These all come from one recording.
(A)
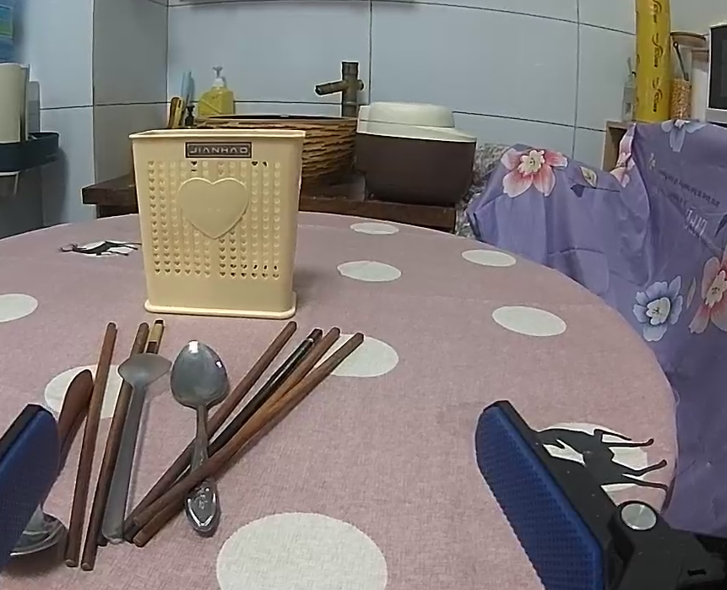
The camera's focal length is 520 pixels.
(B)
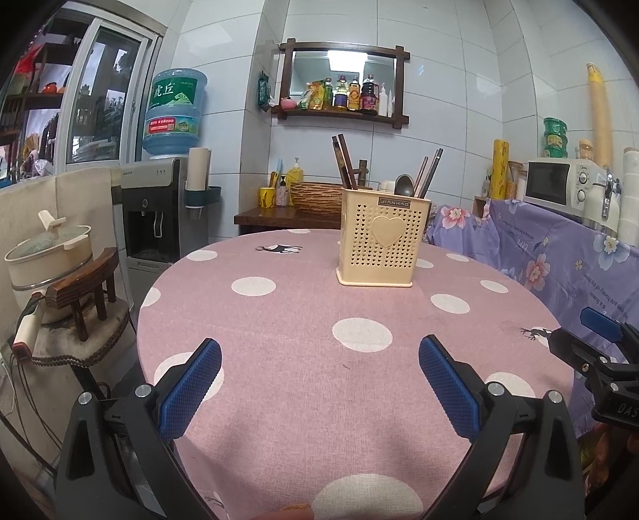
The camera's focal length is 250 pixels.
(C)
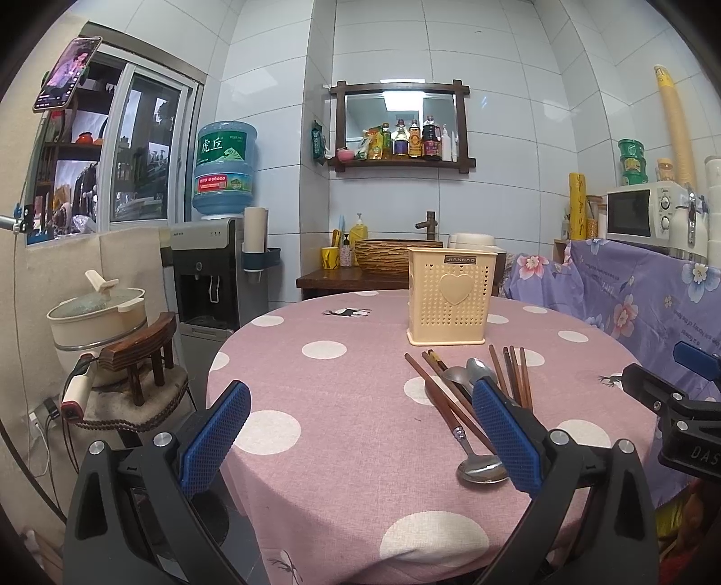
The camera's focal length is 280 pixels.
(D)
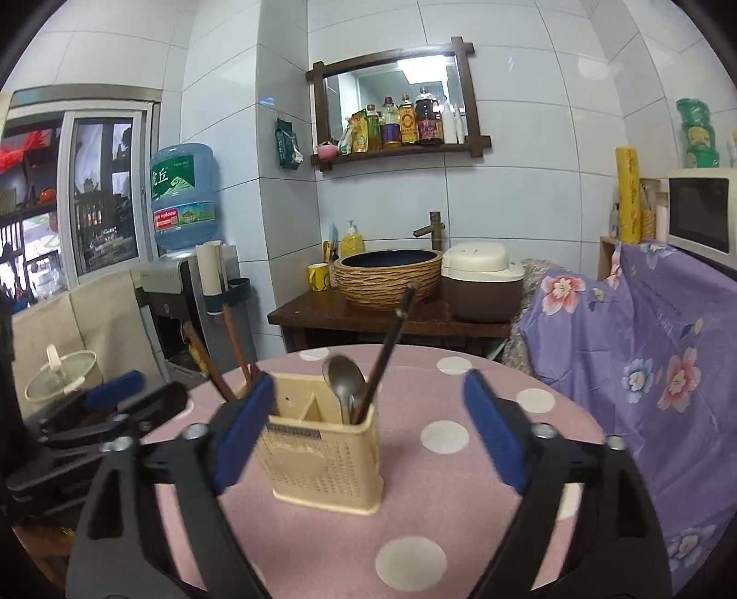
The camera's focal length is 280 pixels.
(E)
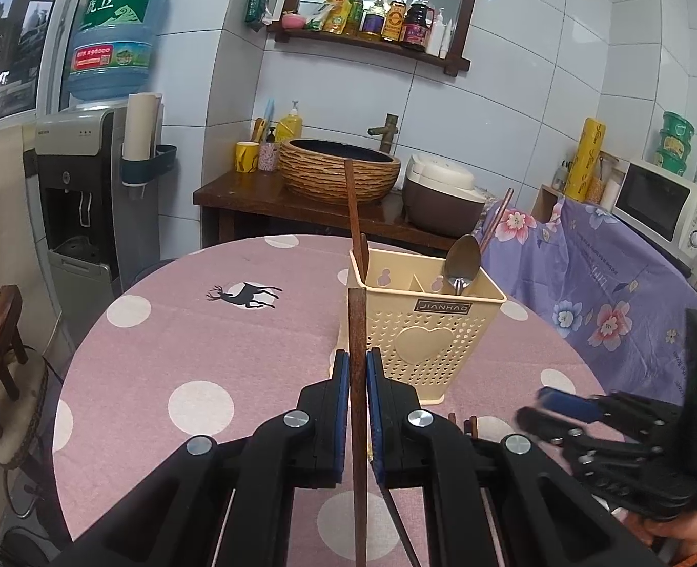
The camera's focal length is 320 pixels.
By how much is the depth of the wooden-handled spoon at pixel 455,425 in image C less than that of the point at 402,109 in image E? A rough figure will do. 0.83 meters.
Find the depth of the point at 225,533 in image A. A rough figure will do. 0.21 meters.
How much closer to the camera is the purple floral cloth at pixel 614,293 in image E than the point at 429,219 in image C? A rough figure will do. 0.61 meters.
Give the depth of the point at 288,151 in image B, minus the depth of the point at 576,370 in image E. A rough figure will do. 0.87 meters.
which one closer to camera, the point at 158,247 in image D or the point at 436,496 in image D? The point at 436,496 in image D.
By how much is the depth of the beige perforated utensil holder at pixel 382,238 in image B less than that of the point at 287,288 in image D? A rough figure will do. 0.70 meters.
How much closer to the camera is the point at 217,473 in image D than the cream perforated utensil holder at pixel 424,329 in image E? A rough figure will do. 0.20 meters.
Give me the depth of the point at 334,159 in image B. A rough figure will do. 1.30 meters.
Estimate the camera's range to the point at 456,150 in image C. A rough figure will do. 1.23 meters.
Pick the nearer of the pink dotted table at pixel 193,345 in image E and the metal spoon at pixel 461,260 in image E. The metal spoon.
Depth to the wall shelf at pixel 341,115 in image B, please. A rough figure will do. 1.14 meters.
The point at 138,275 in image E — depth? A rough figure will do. 0.83 meters.
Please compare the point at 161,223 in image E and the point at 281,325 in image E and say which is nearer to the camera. The point at 281,325 in image E.
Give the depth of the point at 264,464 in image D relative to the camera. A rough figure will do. 0.25 meters.
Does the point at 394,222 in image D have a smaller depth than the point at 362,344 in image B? Nope.
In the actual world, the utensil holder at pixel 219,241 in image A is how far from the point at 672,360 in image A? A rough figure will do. 0.80 meters.
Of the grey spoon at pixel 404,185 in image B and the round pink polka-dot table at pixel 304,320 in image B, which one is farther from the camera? The grey spoon.
